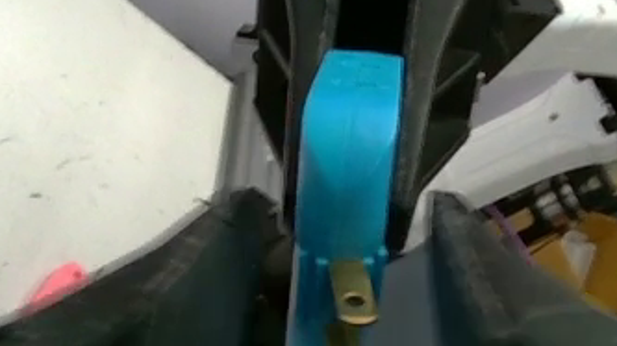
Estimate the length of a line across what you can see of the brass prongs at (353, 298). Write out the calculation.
True size: about 1.2 cm
Edge pixels: (348, 260), (358, 324)
Size in the image = sqrt((358 - 348)^2 + (324 - 260)^2) = 65 px
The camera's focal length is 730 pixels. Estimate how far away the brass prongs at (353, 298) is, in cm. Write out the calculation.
Depth = focal length * true size / size in the image = 730 * 1.2 / 65 = 13.5 cm
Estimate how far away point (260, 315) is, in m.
0.621
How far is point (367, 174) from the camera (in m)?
0.125
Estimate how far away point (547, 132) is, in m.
0.537
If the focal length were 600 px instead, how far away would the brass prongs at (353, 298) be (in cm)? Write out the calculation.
Depth = focal length * true size / size in the image = 600 * 1.2 / 65 = 11.1 cm
